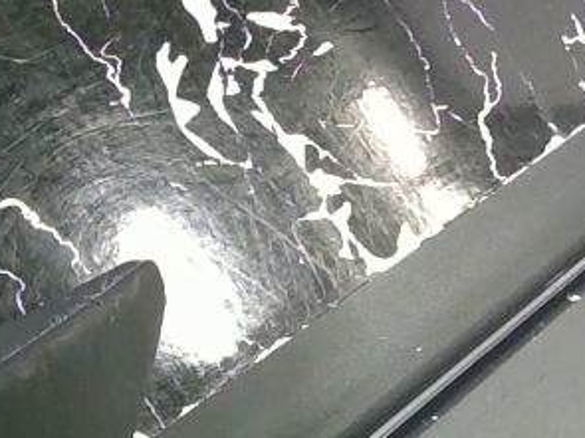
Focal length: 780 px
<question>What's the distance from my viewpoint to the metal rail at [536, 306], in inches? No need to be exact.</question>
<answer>around 9 inches</answer>
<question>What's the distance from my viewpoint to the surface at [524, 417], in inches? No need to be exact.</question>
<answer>around 9 inches</answer>
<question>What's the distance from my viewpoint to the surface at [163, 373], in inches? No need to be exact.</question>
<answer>around 8 inches</answer>
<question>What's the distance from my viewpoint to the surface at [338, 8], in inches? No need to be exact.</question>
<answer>around 9 inches</answer>
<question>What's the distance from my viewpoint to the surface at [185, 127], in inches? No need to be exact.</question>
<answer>around 8 inches</answer>
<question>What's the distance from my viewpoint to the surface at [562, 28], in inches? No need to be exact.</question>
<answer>around 10 inches</answer>
